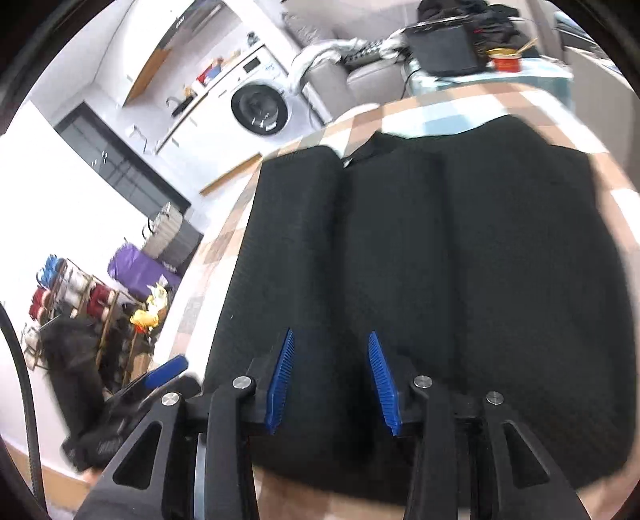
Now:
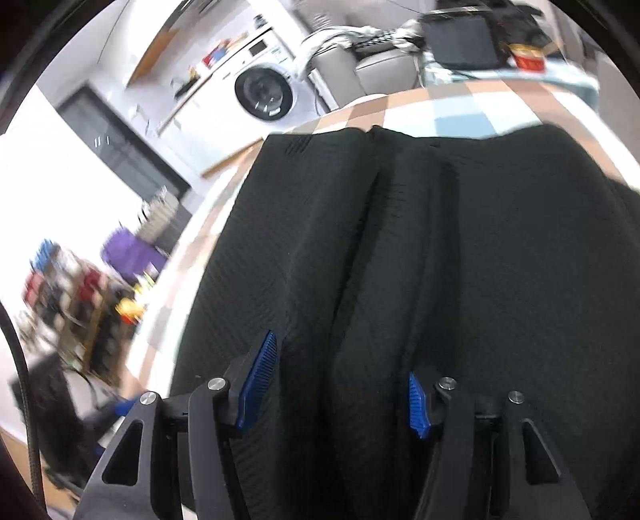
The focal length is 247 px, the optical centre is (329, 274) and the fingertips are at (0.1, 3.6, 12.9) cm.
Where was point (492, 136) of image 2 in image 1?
[470, 130]
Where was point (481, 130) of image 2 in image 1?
[460, 127]
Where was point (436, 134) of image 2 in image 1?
[424, 134]
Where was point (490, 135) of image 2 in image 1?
[469, 130]
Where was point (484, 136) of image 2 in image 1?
[462, 132]
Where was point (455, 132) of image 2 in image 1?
[439, 131]
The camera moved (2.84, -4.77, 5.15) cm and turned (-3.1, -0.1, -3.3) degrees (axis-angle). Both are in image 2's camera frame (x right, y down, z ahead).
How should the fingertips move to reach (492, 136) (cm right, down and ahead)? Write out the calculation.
Same point in image 1: (470, 130)
Lens distortion: too large to triangulate
Depth: about 18.0 cm
Right of the camera: about 16.5 cm
Down from the camera: about -14.0 cm
Offset = (right, down, depth) - fingertips = (16.5, -14.0, 18.0) - (0.1, 3.6, 12.9) = (16.4, -17.6, 5.1) cm
Would the fingertips close on that exact spot? no
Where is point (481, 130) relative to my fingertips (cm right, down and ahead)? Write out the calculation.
Same point in image 1: (460, 127)
Lens distortion: too large to triangulate
Depth: about 19.8 cm
Right of the camera: about 16.5 cm
Down from the camera: about -15.8 cm
Offset = (right, down, depth) - fingertips = (16.5, -15.8, 19.8) - (0.1, 3.6, 12.9) = (16.4, -19.4, 6.9) cm
Would the fingertips close on that exact spot? no
